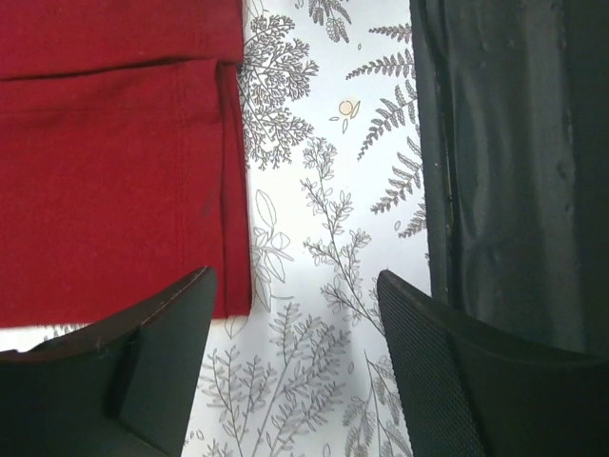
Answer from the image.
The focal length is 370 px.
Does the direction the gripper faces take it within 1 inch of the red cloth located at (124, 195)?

No

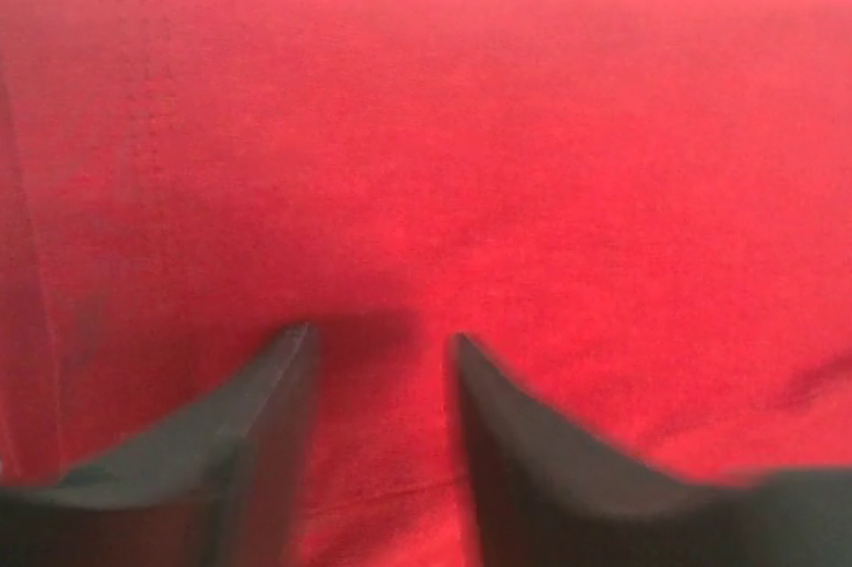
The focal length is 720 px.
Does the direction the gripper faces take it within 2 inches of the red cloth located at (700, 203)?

No

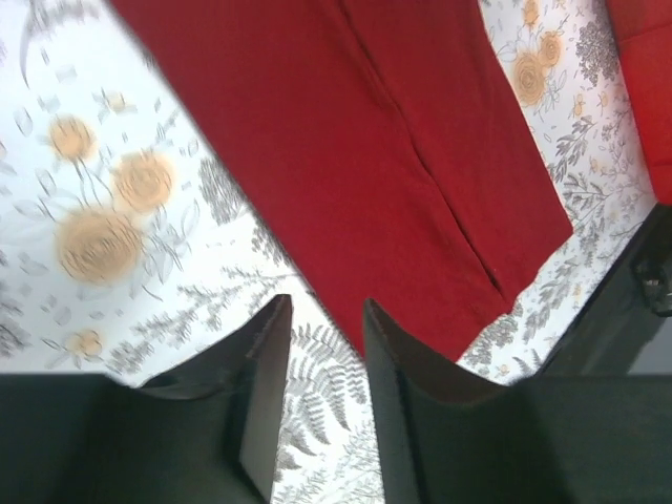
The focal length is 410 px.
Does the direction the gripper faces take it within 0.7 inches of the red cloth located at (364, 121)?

No

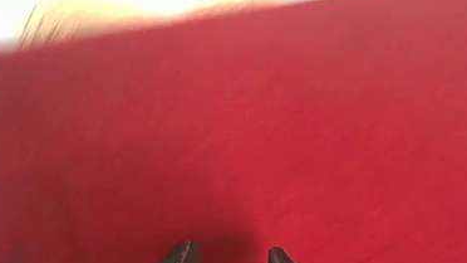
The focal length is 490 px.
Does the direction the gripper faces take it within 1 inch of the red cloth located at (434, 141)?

No

